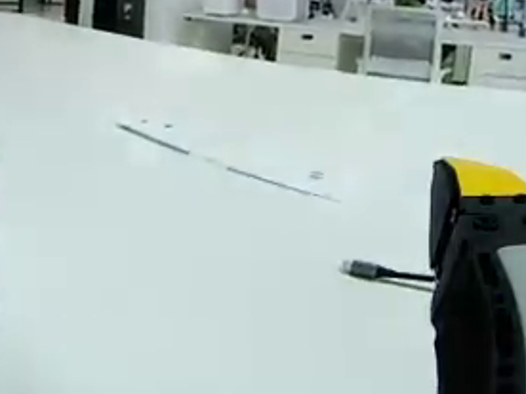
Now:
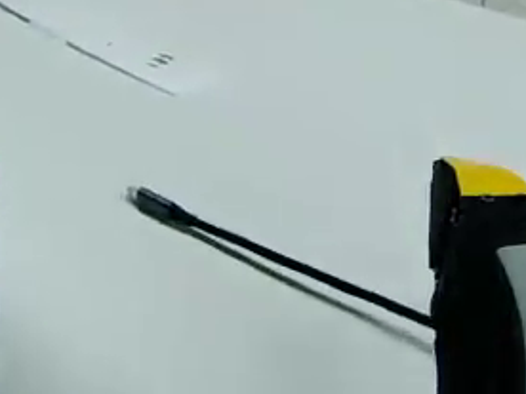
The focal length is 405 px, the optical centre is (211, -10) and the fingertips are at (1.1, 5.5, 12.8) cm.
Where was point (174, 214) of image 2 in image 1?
[380, 272]
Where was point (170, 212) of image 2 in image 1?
[377, 272]
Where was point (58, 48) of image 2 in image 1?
[214, 171]
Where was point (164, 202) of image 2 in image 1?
[373, 266]
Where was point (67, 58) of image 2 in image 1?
[223, 179]
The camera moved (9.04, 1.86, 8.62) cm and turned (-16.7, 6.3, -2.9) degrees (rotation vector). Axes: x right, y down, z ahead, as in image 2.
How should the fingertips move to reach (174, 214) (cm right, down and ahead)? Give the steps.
Match in image 1: (380, 272)
Lens distortion: too large to triangulate
Depth by eye ≈ 15.9 cm
Right of the camera ≈ -1.7 cm
Down from the camera ≈ 9.9 cm
Offset = (right, down, depth) - fingertips = (-1.7, 9.9, 15.9) - (1.1, 5.5, 12.8) = (-2.8, 4.4, 3.1) cm
Would the fingertips close on that exact spot? no
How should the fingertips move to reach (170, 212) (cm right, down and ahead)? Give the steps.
Match in image 1: (377, 272)
Lens distortion: too large to triangulate
Depth by eye ≈ 15.9 cm
Right of the camera ≈ -1.8 cm
Down from the camera ≈ 9.8 cm
Offset = (right, down, depth) - fingertips = (-1.8, 9.8, 15.9) - (1.1, 5.5, 12.8) = (-2.9, 4.3, 3.1) cm
Would the fingertips close on that exact spot? no
